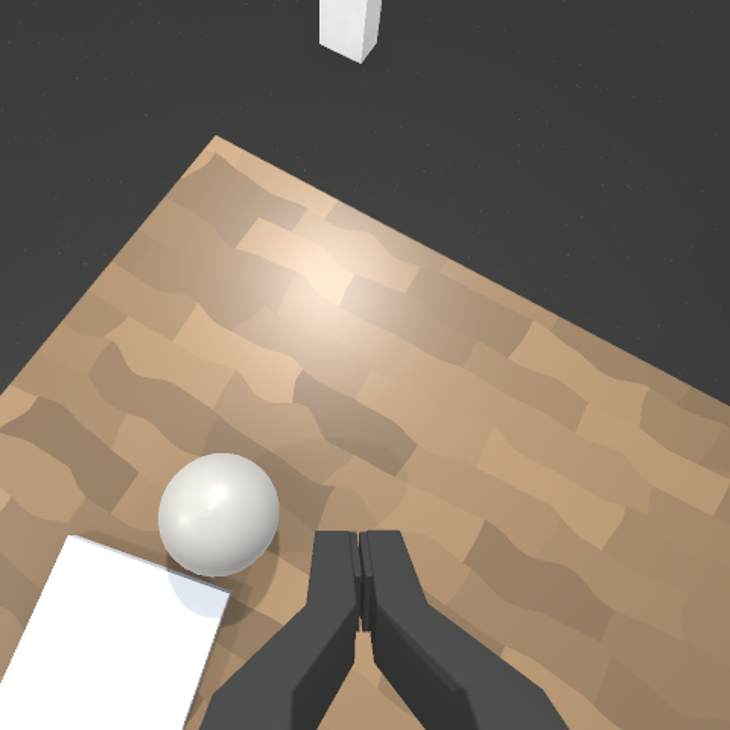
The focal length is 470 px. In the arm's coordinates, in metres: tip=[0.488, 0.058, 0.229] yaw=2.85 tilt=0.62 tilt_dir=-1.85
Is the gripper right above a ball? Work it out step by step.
Ball: at (218, 514)
Going straight down, the gripper lands at: (338, 531)
Gap right in the image: about -0.053 m
Gap up in the image: about 0.010 m
Image right, in the arm's axes = (cos(yaw), sin(yaw)) = (cos(2.85), sin(2.85)) = (-0.958, 0.287)
Image up, in the arm's axes = (-sin(yaw), cos(yaw)) = (-0.287, -0.958)
Move = gap right * image right + gap up * image up = -0.053 * (-0.958, 0.287) + 0.010 * (-0.287, -0.958) = (0.048, -0.025) m
Goal = tip + move = (0.488, 0.058) + (0.048, -0.025) = (0.536, 0.033) m
Length of the move = sqrt(0.048^2 + (-0.025)^2) = 0.054 m
Lined up (within 0.02 m)? 0.054 >= 0.02, so no
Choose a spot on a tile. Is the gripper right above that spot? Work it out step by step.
Tile: at (110, 645)
Going straight down, the gripper lands at: (338, 531)
Gap right in the image: about -0.112 m
Gap up in the image: about -0.052 m
Image right, in the arm's axes = (cos(yaw), sin(yaw)) = (cos(2.85), sin(2.85)) = (-0.958, 0.287)
Image up, in the arm's axes = (-sin(yaw), cos(yaw)) = (-0.287, -0.958)
Move = gap right * image right + gap up * image up = -0.112 * (-0.958, 0.287) + (-0.052) * (-0.287, -0.958) = (0.122, 0.018) m
Goal = tip + move = (0.488, 0.058) + (0.122, 0.018) = (0.610, 0.076) m
Length of the move = sqrt(0.122^2 + 0.018^2) = 0.123 m
Lined up (within 0.02 m)? 0.123 >= 0.02, so no
